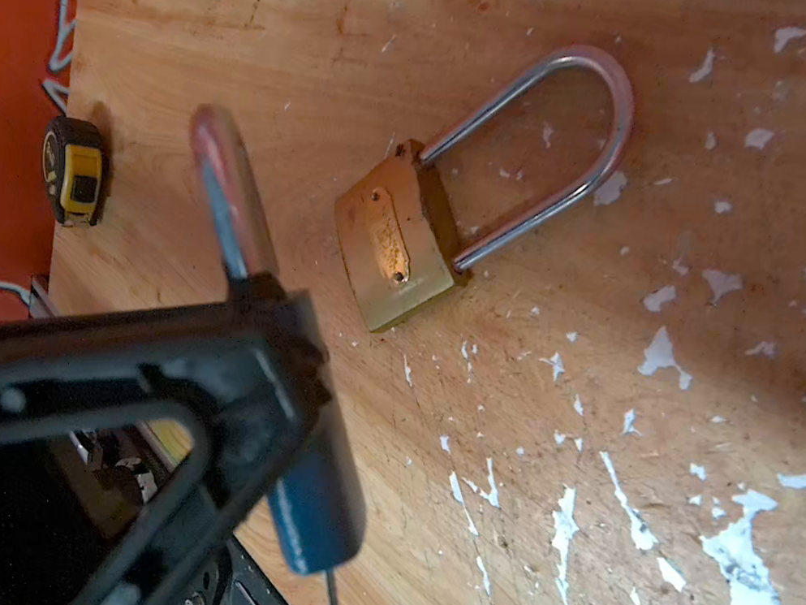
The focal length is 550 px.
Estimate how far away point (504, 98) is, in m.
0.182
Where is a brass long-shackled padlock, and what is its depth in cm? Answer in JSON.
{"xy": [404, 256], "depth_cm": 20.5}
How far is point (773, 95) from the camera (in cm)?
13.9
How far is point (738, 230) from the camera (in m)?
0.145
